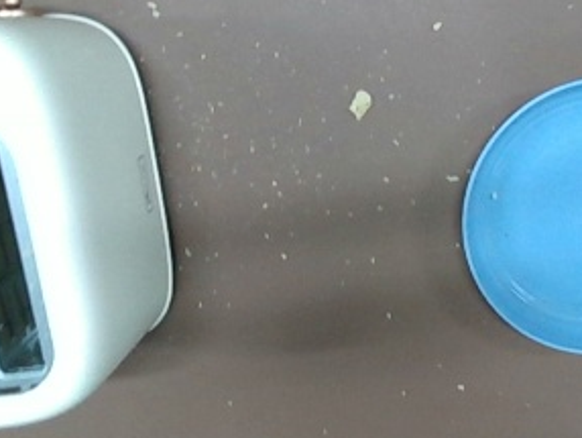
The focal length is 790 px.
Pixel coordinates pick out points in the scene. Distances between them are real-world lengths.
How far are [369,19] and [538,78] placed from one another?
0.12m

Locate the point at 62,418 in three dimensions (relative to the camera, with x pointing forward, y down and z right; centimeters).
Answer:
(63.3, 15.3, -17.3)

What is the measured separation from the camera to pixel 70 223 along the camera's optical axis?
42.7 centimetres

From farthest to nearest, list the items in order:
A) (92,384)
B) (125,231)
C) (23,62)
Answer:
(125,231), (92,384), (23,62)

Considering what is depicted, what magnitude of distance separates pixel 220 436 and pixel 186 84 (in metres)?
0.27

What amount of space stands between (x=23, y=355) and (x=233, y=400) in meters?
0.19

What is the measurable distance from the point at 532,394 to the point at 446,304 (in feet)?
0.32

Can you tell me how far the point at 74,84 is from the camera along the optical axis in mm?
449

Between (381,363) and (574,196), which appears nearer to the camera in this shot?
(574,196)

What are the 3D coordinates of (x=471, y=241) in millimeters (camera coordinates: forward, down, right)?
(547, 16, 128)

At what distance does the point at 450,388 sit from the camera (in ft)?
1.94

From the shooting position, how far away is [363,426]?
607 millimetres

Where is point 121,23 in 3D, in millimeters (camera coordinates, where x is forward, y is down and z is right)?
(556, -135, -115)

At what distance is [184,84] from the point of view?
561mm

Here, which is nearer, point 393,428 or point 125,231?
point 125,231

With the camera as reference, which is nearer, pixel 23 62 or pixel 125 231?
pixel 23 62

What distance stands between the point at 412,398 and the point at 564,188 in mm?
196

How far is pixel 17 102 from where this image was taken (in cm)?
41.1

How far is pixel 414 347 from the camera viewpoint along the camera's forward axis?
587 millimetres

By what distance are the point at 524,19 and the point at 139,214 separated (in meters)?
0.29

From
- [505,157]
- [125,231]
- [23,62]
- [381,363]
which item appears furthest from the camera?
[381,363]

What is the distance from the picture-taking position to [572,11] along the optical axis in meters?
0.52

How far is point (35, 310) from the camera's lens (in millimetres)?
434
